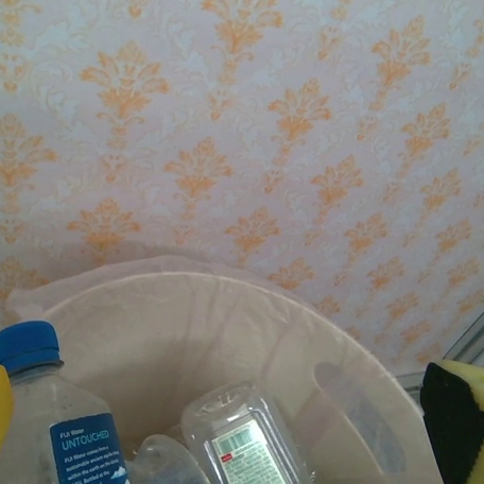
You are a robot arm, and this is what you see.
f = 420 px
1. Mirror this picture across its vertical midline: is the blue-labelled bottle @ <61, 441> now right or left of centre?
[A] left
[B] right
[B]
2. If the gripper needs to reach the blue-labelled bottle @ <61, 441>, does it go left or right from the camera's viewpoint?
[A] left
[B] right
[A]
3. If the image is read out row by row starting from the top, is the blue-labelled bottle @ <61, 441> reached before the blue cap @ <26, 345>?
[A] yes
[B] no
[B]
